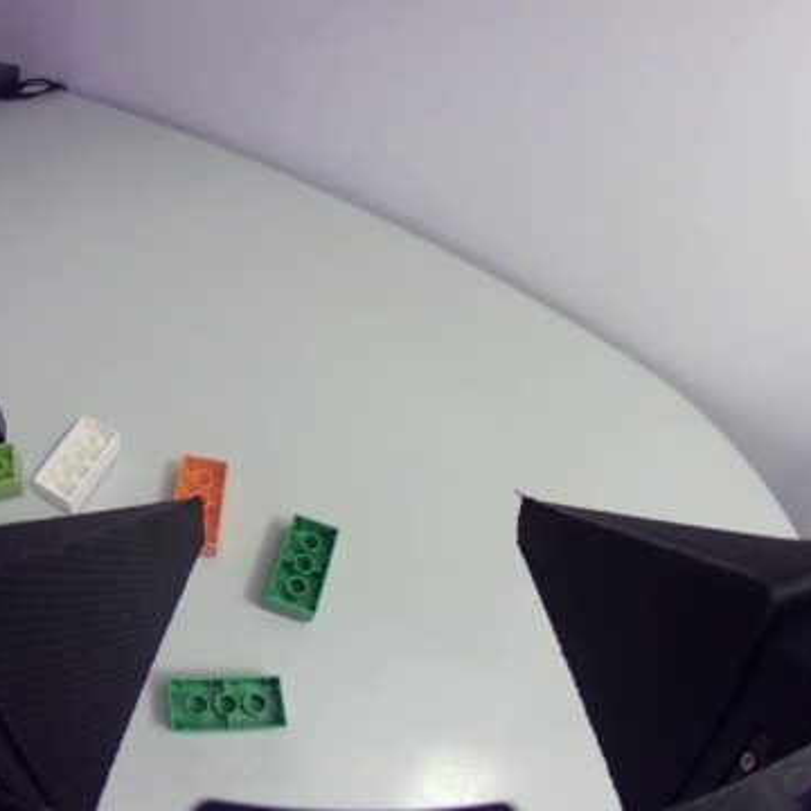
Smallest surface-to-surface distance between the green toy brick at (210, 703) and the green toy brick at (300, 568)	1.6 inches
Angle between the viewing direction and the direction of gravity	45°
